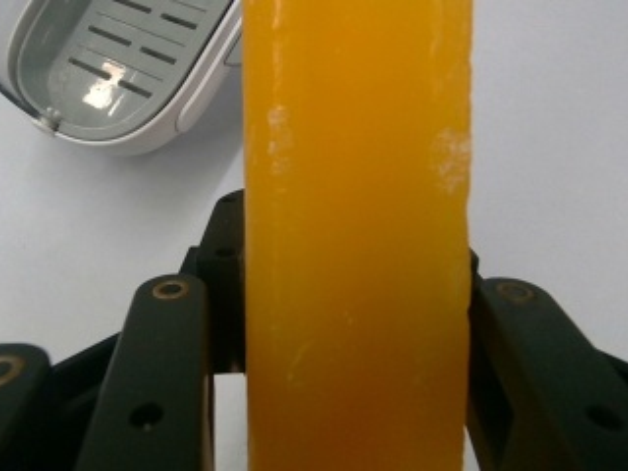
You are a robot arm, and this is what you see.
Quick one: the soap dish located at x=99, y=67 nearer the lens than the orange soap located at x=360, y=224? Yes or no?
No.

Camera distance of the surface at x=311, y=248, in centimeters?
6.9 centimeters.

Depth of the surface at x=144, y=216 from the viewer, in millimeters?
200 millimeters.

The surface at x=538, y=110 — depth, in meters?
0.214 meters.

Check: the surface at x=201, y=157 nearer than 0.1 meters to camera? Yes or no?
No.

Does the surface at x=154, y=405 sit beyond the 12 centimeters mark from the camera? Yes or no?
No.

